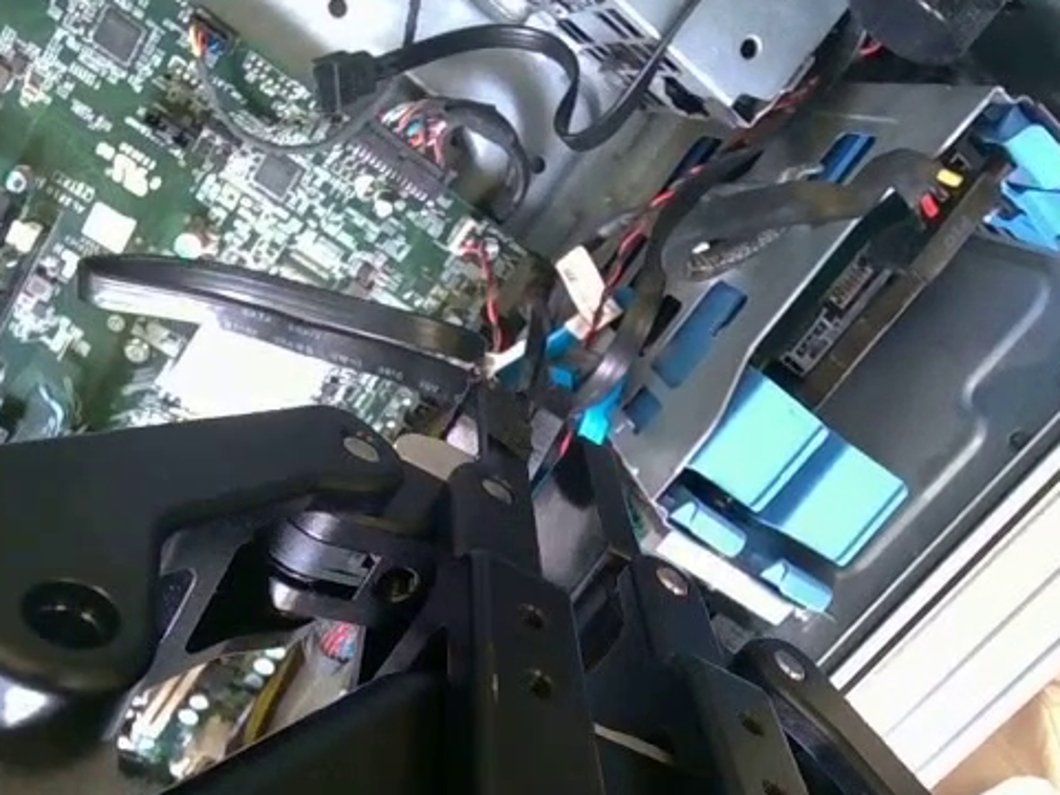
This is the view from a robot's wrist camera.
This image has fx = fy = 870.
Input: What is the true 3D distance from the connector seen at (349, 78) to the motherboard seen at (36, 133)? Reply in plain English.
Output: The distance is about 10.2 cm.
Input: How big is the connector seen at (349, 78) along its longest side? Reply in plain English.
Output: My estimate is 2.0 cm.
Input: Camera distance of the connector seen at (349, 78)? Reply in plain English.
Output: It's roughly 25.1 cm from the lens.
